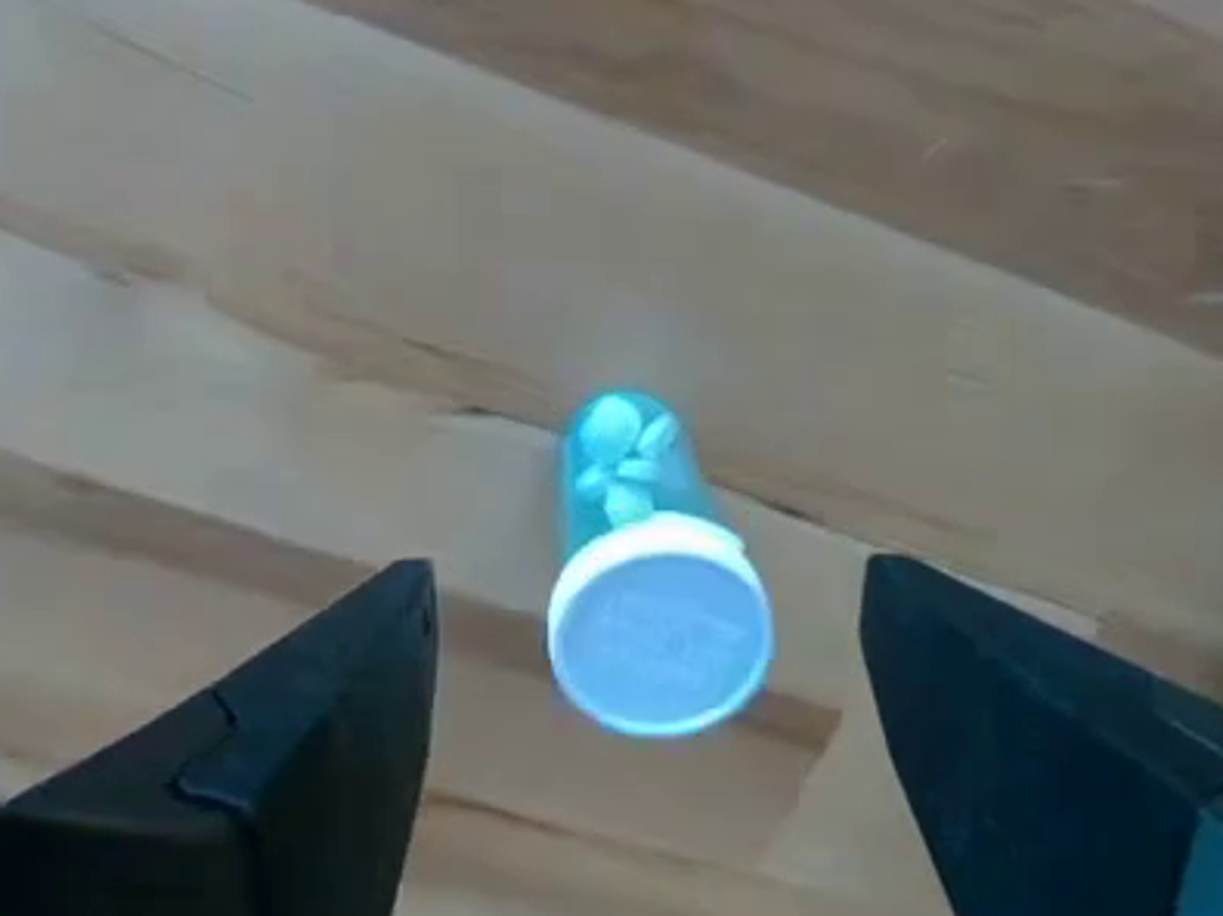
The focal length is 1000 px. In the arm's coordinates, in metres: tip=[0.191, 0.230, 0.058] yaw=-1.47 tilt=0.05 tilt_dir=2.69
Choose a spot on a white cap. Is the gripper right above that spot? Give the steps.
White cap: at (685, 608)
Going straight down, the gripper lands at: (663, 568)
Offset right in the picture ~ 0.002 m
Offset up in the picture ~ -0.005 m
Picture right, in the arm's axes = (cos(yaw), sin(yaw)) = (cos(-1.47), sin(-1.47)) = (0.101, -0.995)
Picture up, in the arm's axes = (-sin(yaw), cos(yaw)) = (0.995, 0.101)
Move = offset right * picture right + offset up * picture up = 0.002 * (0.101, -0.995) + (-0.005) * (0.995, 0.101) = (-0.005, -0.002) m
Target = tip + move = (0.191, 0.230) + (-0.005, -0.002) = (0.186, 0.228) m
Length of the move = sqrt((-0.005)**2 + (-0.002)**2) = 0.005 m
Lined up (within 0.02 m)? 0.005 < 0.02, so yes
